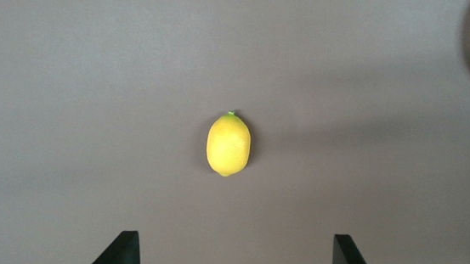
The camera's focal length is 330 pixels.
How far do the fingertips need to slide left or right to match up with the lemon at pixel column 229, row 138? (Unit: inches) It comes to 1.1 inches left.
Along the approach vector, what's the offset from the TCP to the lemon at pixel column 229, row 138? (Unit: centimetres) 28.7 centimetres from the fingertips.
